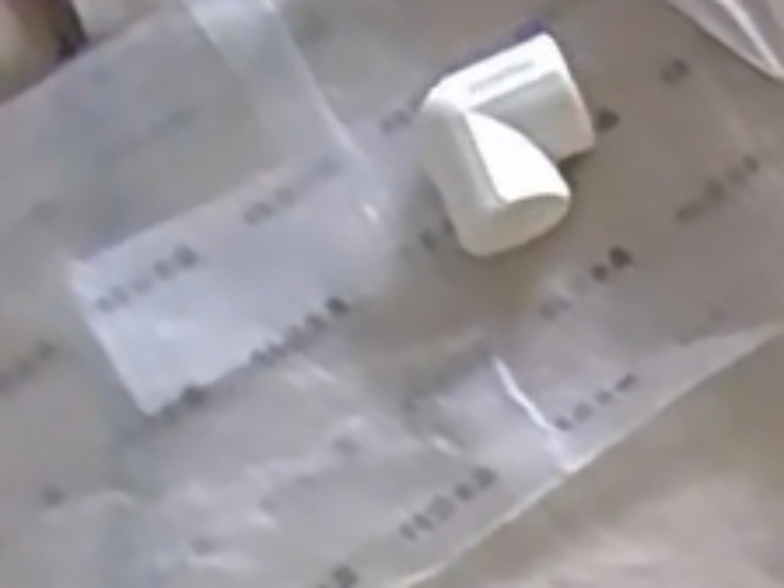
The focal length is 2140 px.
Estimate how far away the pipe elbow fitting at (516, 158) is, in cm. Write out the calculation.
Endpoints: (470, 63), (550, 230)
Physical span ≈ 4.5 cm
Span in the image = √((550 - 470)² + (230 - 63)²) = 185 px
Depth = focal length × physical span / span in the image = 2140 × 4.5 / 185 = 52.1 cm
